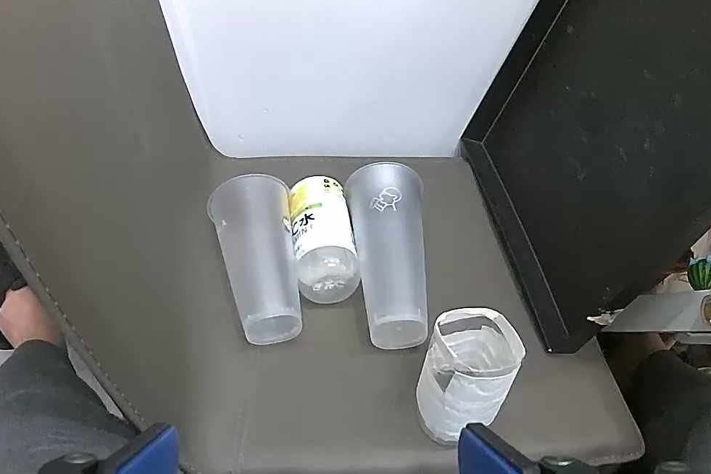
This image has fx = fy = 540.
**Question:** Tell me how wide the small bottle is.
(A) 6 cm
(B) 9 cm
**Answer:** (A) 6 cm

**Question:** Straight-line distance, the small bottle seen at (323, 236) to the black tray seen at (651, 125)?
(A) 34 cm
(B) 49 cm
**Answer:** (A) 34 cm

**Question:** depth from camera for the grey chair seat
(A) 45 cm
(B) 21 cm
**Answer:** (A) 45 cm

